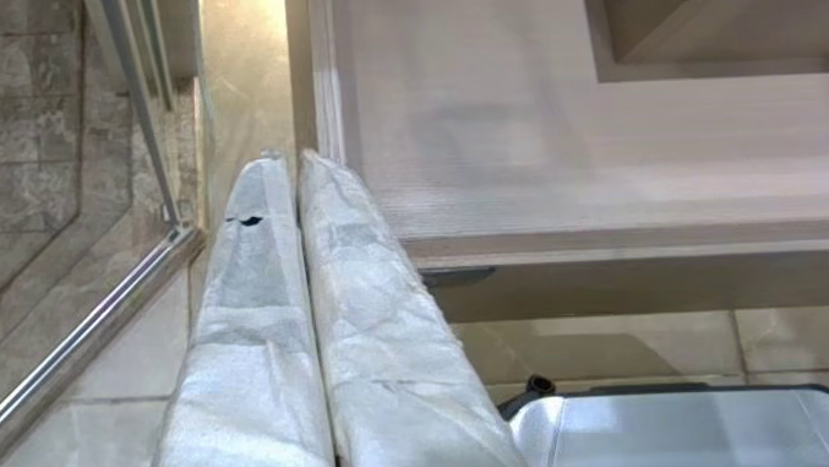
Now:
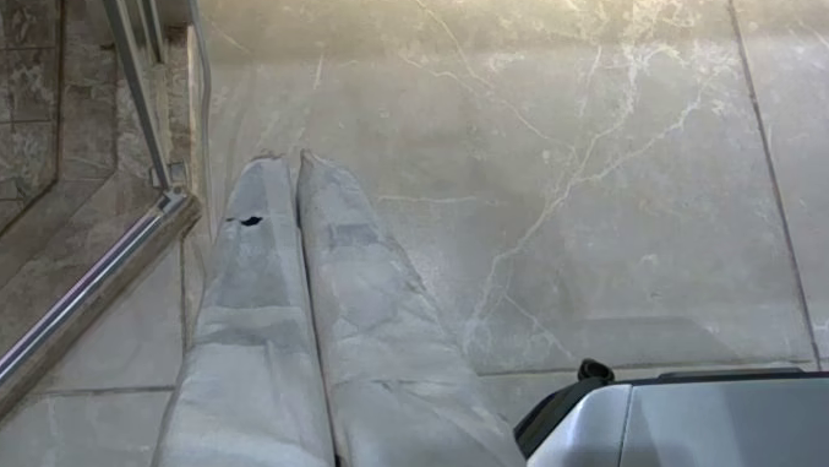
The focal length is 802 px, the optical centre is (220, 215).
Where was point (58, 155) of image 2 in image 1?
[79, 191]
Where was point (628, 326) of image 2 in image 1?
[581, 343]
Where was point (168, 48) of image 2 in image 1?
[177, 97]
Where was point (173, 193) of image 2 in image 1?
[181, 227]
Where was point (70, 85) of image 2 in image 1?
[89, 128]
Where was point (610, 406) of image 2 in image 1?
[545, 415]
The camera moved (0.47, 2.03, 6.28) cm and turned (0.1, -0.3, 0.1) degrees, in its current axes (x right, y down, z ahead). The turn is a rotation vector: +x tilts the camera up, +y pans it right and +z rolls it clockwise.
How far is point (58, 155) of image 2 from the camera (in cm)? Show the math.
Match in image 1: (79, 191)
Lens distortion: small
With the camera's turn undone = (79, 191) rotated by (-0.1, 0.3, -0.1) degrees = (83, 193)
Disparity in y = 193 - 155 = 38 px
Pixels from centre = 193 - 215 = -22 px
Depth = (focal length * move down - pixels from centre * move ahead) / disparity = (802 * 2.03 - (-22) * 6.28) / 38 = (1628.06 - (-138.16)) / 38 = 1766.22 / 38 = 46.5 cm
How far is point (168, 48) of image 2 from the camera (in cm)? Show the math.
Match in image 1: (177, 97)
Lens distortion: small
With the camera's turn undone = (177, 97) rotated by (-0.1, 0.3, -0.1) degrees = (181, 99)
Disparity in y = 99 - 48 = 51 px
Pixels from centre = 99 - 215 = -116 px
Depth = (focal length * move down - pixels from centre * move ahead) / disparity = (802 * 2.03 - (-116) * 6.28) / 51 = (1628.06 - (-728.48)) / 51 = 2356.54 / 51 = 46.2 cm
